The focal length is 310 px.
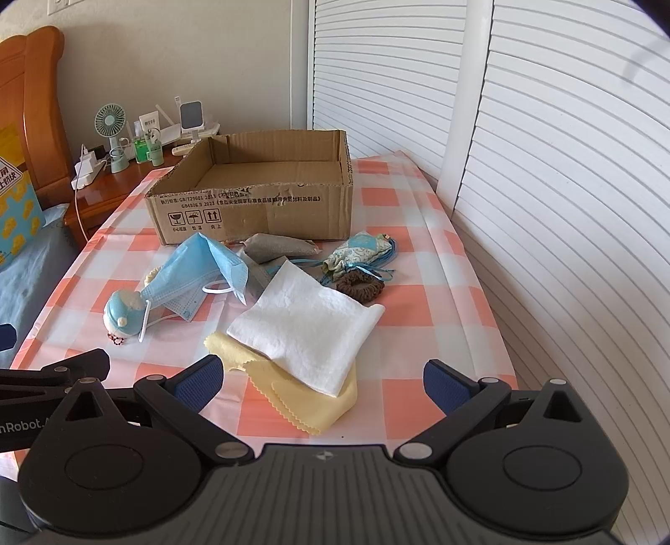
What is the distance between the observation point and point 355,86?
691 millimetres

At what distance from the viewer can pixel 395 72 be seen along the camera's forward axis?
1.751 feet

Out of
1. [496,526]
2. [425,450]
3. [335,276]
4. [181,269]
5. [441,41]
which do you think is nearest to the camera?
[496,526]

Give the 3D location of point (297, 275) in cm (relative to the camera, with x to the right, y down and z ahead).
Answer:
(-2.9, -1.2, 29.6)

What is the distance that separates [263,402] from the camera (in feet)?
0.749

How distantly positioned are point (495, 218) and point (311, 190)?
0.272 metres

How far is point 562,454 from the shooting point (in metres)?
0.048

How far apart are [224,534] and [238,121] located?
1158 mm

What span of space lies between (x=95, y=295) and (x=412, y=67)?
0.650 meters

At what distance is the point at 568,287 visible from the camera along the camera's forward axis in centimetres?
30.7

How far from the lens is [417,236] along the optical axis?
38.4 cm

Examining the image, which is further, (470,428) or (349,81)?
(349,81)

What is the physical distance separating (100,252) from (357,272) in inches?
14.24

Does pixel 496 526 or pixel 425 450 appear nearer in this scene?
pixel 496 526

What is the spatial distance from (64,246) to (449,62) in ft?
3.000

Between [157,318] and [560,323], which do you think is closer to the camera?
[157,318]

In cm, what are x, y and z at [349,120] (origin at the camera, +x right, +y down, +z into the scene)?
(5.9, -46.3, 78.2)

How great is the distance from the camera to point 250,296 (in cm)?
31.1

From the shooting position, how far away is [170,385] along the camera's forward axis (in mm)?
96

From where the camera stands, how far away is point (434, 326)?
28.3cm

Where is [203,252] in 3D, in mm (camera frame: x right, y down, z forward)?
(-129, -36, 306)

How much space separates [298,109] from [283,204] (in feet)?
2.859

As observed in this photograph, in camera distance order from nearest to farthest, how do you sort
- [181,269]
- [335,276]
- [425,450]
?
[425,450] < [181,269] < [335,276]
